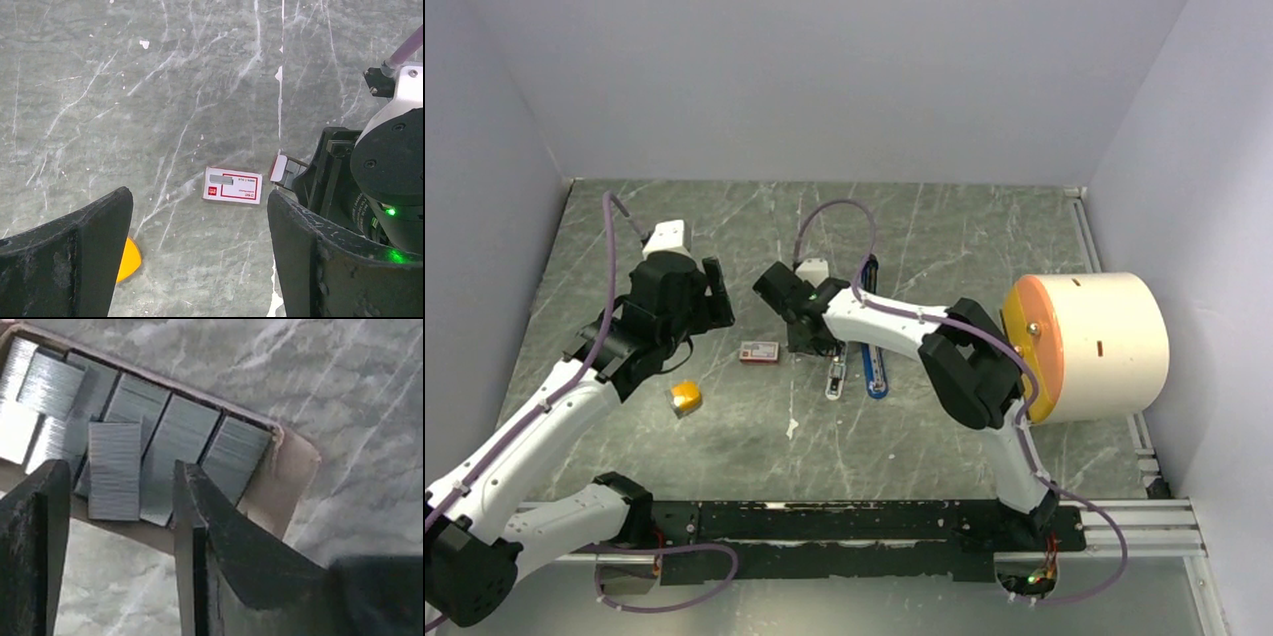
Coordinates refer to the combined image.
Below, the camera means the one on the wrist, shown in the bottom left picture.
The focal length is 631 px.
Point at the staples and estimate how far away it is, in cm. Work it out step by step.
Location: (112, 445)
Endpoints: (115, 422), (115, 520)
Apparent span = 520 - 422 = 98 px
True span: about 2.5 cm
Depth = focal length * true span / apparent span = 631 * 2.5 / 98 = 16.1 cm
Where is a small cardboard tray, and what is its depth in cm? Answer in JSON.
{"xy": [287, 468], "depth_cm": 15.7}
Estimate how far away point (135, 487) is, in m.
0.16
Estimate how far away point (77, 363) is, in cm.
14.7
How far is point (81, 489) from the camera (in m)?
0.16
